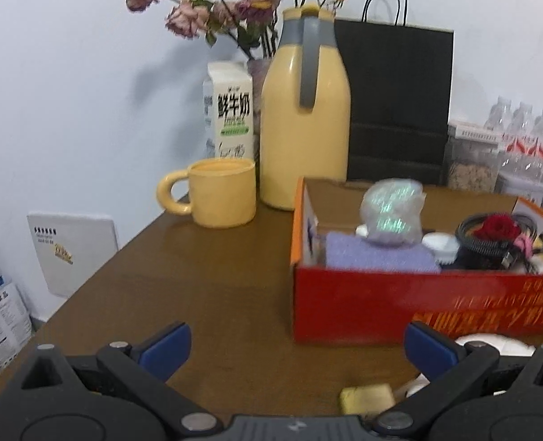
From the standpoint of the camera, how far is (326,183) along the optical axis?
424 millimetres

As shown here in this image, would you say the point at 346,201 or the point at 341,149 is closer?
the point at 346,201

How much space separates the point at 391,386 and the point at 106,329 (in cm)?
23.8

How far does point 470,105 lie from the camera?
61.8cm

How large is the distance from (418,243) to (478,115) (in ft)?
1.74

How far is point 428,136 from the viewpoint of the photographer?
55.6 cm

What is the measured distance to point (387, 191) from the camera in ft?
0.93

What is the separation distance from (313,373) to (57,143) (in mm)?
997

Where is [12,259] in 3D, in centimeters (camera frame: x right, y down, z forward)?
(-109.8, 14.1, 109.5)

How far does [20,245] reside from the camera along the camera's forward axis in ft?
3.44

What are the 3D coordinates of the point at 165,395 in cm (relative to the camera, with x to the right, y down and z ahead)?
(-2.6, 4.0, 6.8)

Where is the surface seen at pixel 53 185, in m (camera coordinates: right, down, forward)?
(-0.703, -0.124, 0.910)

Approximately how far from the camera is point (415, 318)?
22.2cm

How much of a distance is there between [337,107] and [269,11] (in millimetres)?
202

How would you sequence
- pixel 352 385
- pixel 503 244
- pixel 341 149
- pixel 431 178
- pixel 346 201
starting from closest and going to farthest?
pixel 352 385
pixel 503 244
pixel 346 201
pixel 341 149
pixel 431 178

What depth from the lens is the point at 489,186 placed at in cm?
55.0

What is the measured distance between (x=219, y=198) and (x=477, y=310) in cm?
33.3

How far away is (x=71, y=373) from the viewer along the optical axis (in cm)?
7.1

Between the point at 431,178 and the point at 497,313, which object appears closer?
the point at 497,313

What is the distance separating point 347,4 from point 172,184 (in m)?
0.52

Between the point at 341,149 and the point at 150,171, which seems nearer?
the point at 341,149

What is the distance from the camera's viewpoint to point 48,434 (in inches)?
1.75

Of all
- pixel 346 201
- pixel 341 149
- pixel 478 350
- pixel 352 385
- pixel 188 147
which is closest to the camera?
pixel 478 350
